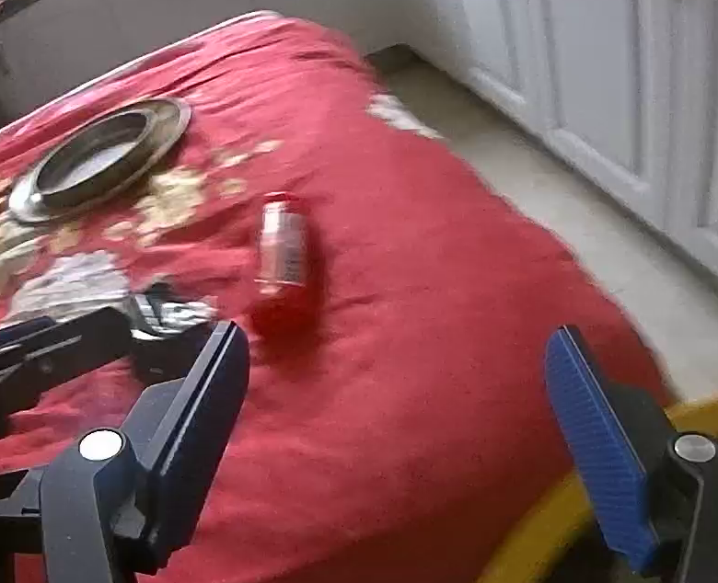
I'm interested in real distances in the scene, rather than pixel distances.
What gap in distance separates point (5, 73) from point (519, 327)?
1796 millimetres

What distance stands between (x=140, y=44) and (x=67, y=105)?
0.948m

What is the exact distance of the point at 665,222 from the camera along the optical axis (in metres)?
0.856

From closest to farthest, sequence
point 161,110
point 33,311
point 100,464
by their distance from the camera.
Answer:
point 100,464 → point 33,311 → point 161,110

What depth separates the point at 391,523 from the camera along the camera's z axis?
0.211m

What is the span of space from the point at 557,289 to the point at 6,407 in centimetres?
24.1

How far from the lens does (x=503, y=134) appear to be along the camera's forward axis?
1.345 metres

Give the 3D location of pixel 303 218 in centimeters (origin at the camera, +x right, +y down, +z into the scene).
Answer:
(-3.3, -4.3, 33.5)

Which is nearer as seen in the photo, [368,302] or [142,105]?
[368,302]

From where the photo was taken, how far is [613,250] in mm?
989

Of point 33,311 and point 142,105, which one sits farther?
point 142,105

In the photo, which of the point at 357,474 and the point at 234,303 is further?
the point at 234,303

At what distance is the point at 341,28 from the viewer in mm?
1664

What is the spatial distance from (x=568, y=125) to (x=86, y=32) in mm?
1394

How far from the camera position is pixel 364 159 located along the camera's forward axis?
0.372 metres

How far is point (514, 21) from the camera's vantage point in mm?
1020

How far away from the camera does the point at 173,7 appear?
147.2cm

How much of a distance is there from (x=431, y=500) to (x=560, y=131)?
101.7 cm

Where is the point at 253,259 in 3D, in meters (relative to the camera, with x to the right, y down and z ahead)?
(-0.065, -0.019, 0.344)

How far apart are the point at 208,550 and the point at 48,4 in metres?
1.716

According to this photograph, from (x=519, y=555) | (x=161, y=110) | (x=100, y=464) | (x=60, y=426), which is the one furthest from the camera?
(x=161, y=110)

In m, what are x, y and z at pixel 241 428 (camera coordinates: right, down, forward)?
(-0.055, 0.065, 0.256)

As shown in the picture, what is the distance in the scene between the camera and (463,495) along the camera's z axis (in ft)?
0.706
